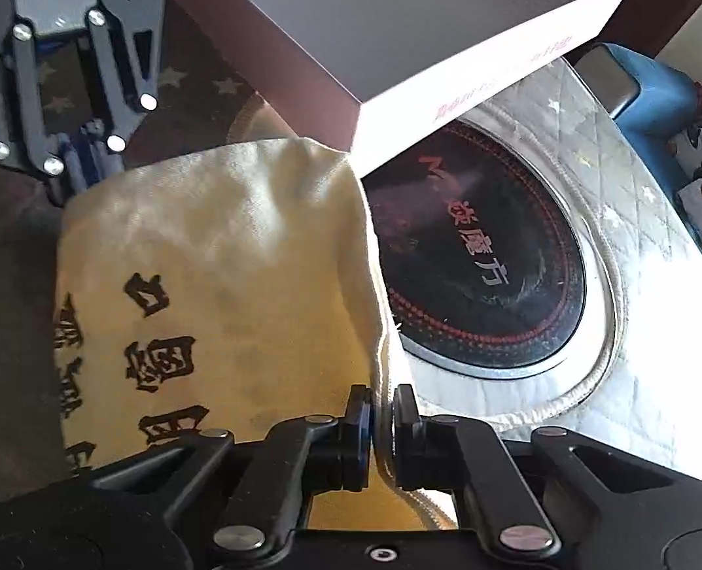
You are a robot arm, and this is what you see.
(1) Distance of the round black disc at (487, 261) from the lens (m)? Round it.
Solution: 0.32 m
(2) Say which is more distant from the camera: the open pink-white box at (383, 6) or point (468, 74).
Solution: the open pink-white box at (383, 6)
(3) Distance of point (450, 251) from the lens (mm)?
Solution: 313 mm
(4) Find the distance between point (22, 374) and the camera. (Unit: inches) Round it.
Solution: 7 in
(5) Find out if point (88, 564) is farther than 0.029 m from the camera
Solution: yes
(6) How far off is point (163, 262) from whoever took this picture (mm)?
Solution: 157 mm
